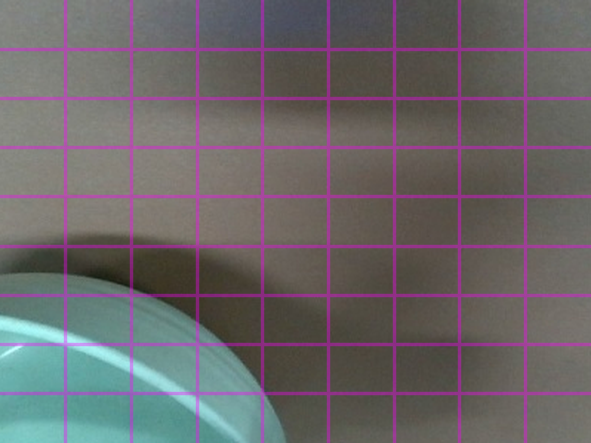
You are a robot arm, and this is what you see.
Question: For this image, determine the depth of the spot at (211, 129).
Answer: 152 mm

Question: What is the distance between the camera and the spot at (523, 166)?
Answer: 146 mm

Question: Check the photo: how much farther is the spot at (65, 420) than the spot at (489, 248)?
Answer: 29 mm

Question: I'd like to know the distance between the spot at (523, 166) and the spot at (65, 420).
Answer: 159 mm

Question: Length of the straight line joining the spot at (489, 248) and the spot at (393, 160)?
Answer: 37 mm

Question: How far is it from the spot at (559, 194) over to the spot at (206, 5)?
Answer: 100 mm

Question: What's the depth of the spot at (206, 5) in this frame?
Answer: 140 mm

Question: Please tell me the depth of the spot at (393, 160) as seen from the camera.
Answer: 149 mm

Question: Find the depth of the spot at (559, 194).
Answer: 147 mm

